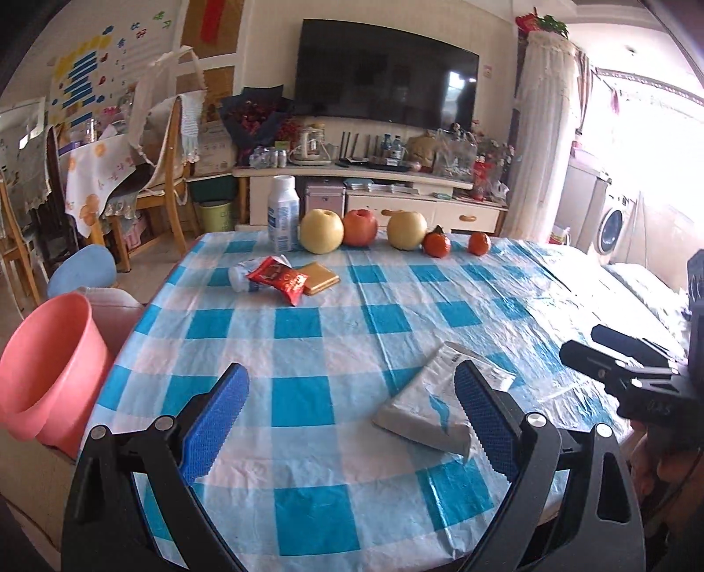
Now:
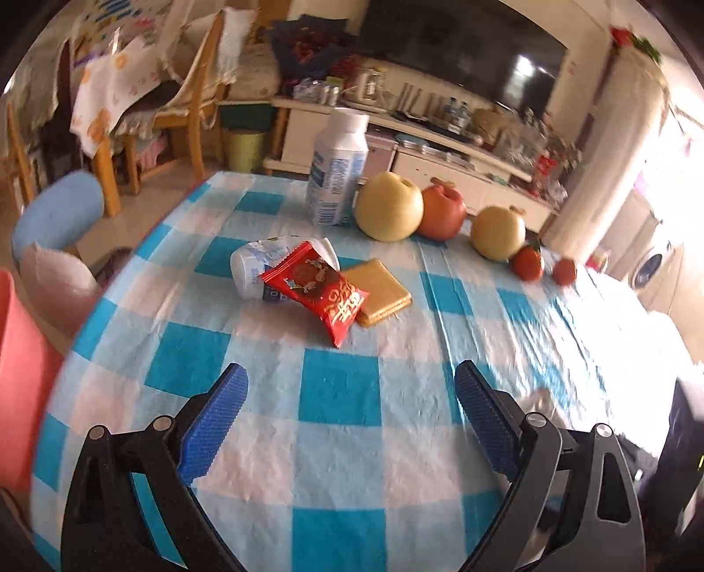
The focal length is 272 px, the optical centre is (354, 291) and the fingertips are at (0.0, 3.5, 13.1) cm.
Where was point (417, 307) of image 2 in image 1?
[344, 283]
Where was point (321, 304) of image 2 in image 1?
[280, 282]
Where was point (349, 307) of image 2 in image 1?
[296, 282]
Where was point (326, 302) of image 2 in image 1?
[283, 280]
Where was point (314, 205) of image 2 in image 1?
[273, 240]
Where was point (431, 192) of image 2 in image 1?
[348, 215]
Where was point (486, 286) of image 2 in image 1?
[400, 265]
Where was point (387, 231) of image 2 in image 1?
[321, 246]
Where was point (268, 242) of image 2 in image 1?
[248, 261]
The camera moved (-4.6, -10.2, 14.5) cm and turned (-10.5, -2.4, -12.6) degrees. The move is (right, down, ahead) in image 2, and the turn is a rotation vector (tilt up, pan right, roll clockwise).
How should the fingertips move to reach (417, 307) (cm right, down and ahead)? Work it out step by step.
Same point in image 1: (344, 283)
Lens distortion: small
Without the rotation = (344, 283) rotated by (10.5, 2.4, 12.6) degrees = (363, 232)
Disparity in y = 232 - 307 = -75 px
Pixels from centre = 232 - 291 = -59 px
Depth = (focal length * move down - pixels from centre * move ahead) / disparity = (272 * (-10.2) - (-59) * 14.5) / (-75) = (-2774.4 - (-855.5)) / (-75) = -1918.9 / (-75) = 25.6 cm
Right of the camera ≈ 6.1 cm
Down from the camera ≈ 1.5 cm
From the fingertips = (right, down, depth) - fingertips = (6.1, 1.5, 25.6) - (0.0, 3.5, 13.1) = (6.1, -2.0, 12.5) cm
Between the fingers? no
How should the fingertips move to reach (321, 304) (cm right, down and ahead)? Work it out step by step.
Same point in image 1: (280, 282)
Lens distortion: small
Without the rotation = (280, 282) rotated by (10.5, 2.4, 12.6) degrees = (299, 217)
Disparity in y = 217 - 304 = -87 px
Pixels from centre = 217 - 291 = -74 px
Depth = (focal length * move down - pixels from centre * move ahead) / disparity = (272 * (-10.2) - (-74) * 14.5) / (-87) = (-2774.4 - (-1073)) / (-87) = -1701.4 / (-87) = 19.6 cm
Right of the camera = (x - centre x) * depth / focal length = (321 - 354) * 19.6 / 272 = -2.4 cm
Down from the camera = (y - centre y) * depth / focal length = (304 - 291) * 19.6 / 272 = 0.9 cm
From the fingertips = (right, down, depth) - fingertips = (-2.4, 0.9, 19.6) - (0.0, 3.5, 13.1) = (-2.4, -2.6, 6.5) cm
Between the fingers? no
